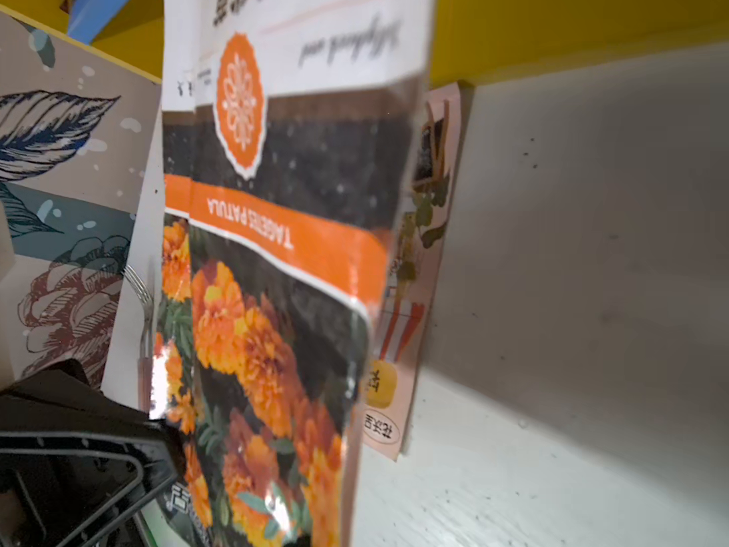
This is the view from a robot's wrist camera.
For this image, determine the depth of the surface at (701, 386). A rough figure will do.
Around 15 centimetres
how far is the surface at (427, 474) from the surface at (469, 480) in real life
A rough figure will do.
Around 2 centimetres
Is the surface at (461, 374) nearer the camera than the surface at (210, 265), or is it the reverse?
The surface at (210, 265)
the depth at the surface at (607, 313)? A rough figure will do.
Around 17 centimetres
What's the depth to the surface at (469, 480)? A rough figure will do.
Around 19 centimetres
